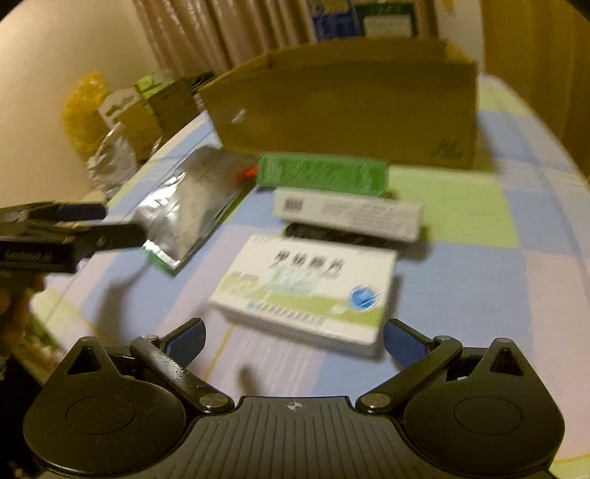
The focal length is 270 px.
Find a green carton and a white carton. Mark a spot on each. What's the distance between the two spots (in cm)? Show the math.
Green carton: at (325, 174), depth ~ 21.6 cm
White carton: at (346, 212), depth ~ 20.7 cm
Gap in the image plane ~ 3.6 cm
Depth gap = 21.6 - 20.7 = 0.9 cm
Straight-line distance = sqrt(gap in the image plane**2 + depth gap**2) = sqrt(3.6**2 + 0.9**2) = 3.7 cm
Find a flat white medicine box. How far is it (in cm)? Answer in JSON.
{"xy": [305, 290], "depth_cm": 17.5}
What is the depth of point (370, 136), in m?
0.279
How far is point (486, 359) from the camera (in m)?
0.063
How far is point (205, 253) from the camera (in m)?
0.258
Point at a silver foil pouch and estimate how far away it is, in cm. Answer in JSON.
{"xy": [188, 206], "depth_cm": 26.0}
